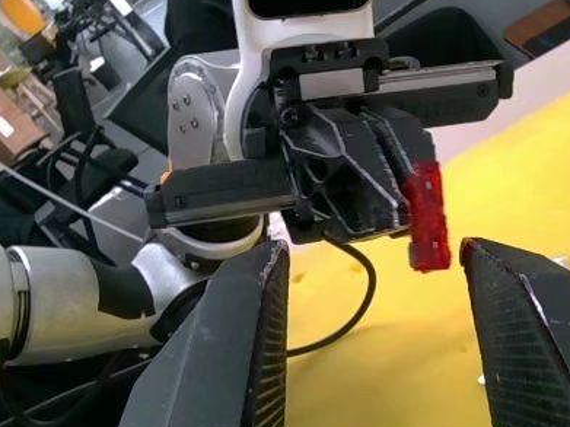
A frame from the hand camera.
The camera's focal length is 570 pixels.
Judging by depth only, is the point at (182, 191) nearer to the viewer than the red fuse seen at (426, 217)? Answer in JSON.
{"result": false}
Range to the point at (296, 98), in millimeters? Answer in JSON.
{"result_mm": 173}
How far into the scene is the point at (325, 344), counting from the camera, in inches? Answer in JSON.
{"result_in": 17.2}
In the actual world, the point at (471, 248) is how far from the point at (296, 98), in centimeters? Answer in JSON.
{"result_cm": 9.0}
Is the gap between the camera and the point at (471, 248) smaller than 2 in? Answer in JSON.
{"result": false}
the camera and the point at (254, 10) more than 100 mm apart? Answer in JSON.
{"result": true}
